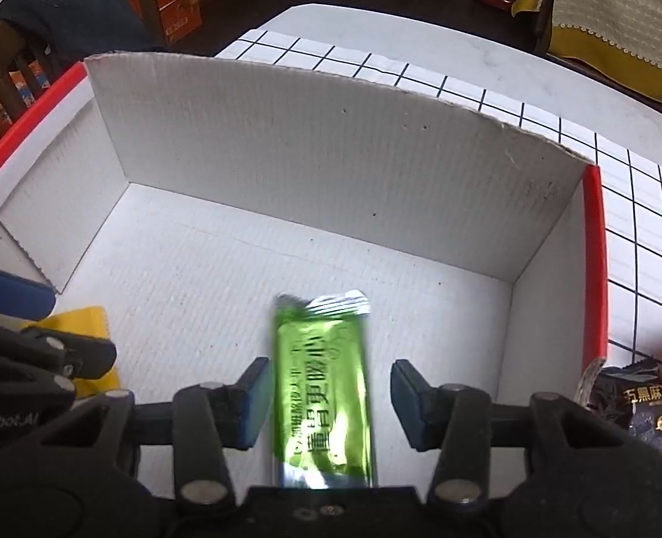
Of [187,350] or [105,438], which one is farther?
[187,350]

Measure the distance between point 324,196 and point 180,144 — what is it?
3.66 inches

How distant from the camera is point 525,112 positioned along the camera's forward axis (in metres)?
0.343

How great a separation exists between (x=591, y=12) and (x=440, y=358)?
1771 mm

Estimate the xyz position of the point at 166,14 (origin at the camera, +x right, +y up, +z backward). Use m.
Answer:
(-0.720, 1.110, -1.550)

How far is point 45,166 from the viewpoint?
19.7 centimetres

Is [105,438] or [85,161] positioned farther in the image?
[85,161]

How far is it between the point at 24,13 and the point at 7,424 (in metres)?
0.725

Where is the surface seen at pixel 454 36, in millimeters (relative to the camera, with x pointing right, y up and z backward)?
(136, 255, -412)

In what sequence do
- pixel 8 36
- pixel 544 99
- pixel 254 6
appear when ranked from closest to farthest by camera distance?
1. pixel 544 99
2. pixel 8 36
3. pixel 254 6

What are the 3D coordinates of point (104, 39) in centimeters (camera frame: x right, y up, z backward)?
(-38.4, 38.8, -58.2)

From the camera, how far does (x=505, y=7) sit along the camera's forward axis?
187.1 cm

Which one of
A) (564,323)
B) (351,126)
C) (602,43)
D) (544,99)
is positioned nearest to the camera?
(564,323)

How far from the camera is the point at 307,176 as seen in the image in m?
0.233

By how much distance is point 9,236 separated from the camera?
0.184m

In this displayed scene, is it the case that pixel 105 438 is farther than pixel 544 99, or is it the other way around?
pixel 544 99

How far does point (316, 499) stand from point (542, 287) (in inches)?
6.65

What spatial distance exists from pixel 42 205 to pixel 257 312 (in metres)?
0.141

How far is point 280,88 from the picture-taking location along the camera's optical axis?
191 millimetres

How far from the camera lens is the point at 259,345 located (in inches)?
8.95

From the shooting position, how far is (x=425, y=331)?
0.762 ft

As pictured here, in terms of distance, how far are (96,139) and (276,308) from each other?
0.158 m

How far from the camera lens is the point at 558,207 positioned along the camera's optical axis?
18.5 centimetres
